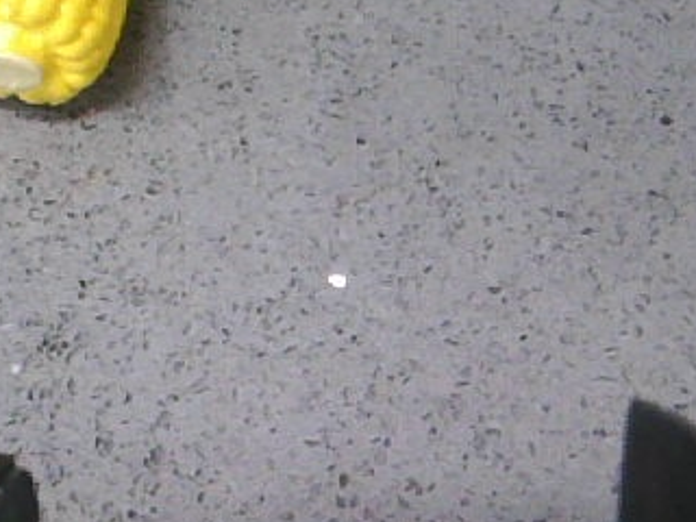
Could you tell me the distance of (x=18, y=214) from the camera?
10.15 inches

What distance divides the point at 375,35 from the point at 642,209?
0.281 ft

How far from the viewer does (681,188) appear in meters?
0.279

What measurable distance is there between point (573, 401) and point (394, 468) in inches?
1.76

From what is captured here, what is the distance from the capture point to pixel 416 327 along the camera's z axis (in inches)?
9.97

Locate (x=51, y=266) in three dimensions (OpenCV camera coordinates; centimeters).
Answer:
(-7.0, 0.1, 25.2)

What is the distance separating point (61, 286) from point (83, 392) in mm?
28

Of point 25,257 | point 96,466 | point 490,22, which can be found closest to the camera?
point 96,466

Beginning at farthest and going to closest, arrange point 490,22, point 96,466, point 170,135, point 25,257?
point 490,22
point 170,135
point 25,257
point 96,466

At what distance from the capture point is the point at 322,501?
232 mm

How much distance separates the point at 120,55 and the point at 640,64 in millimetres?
142

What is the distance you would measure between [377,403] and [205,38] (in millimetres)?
113

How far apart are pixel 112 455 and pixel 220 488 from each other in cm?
2.5

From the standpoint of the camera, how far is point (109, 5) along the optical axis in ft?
0.833

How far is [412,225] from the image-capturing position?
266 millimetres

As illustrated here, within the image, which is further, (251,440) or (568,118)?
(568,118)

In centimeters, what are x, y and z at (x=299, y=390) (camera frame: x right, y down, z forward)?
(-1.1, 2.9, 24.3)

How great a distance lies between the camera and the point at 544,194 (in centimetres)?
27.4

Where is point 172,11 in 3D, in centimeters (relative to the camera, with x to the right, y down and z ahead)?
(-4.8, -6.9, 29.2)

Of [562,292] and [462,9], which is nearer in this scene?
[562,292]

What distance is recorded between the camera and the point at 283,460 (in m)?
0.235

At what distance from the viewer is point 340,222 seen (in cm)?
26.5

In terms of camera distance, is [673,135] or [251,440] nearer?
[251,440]
